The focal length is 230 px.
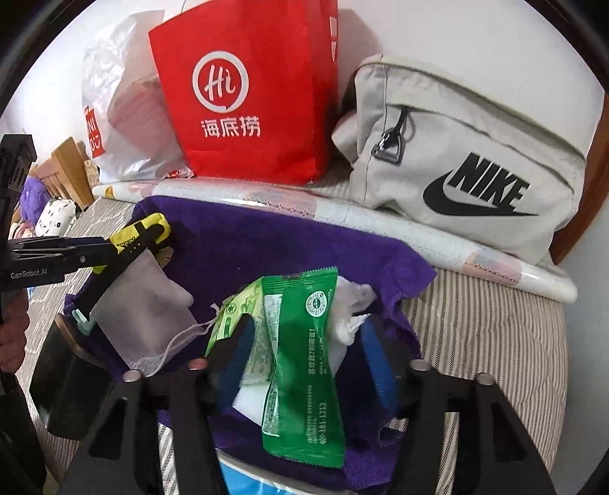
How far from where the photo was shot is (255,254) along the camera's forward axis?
239 millimetres

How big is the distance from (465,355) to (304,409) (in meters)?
0.16

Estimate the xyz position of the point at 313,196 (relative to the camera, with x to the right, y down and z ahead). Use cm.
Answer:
(0.5, -6.7, 24.6)

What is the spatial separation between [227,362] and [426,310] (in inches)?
7.56

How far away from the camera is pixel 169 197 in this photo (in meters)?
0.26

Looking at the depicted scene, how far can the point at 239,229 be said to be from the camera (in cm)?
24.2

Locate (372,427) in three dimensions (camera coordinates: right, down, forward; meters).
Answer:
(0.038, 0.100, 0.110)

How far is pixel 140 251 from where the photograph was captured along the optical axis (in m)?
0.19

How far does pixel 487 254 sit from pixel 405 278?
0.11 m

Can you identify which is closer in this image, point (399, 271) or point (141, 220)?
point (399, 271)

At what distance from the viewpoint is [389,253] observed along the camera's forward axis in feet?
0.66

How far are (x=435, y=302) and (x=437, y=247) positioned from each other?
0.06 m

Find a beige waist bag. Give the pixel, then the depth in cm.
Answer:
(476, 160), 16.7 cm

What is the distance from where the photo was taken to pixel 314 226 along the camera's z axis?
220 millimetres

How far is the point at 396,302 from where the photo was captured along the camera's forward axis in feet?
0.52

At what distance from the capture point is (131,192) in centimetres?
29.5

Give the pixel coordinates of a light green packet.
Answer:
(240, 308)

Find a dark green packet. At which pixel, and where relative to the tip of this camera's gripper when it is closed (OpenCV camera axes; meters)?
[301,343], offset (-0.006, 0.013, 0.002)

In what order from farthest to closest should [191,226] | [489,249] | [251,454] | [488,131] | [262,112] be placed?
[191,226] → [262,112] → [489,249] → [488,131] → [251,454]

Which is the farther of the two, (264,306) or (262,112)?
(262,112)
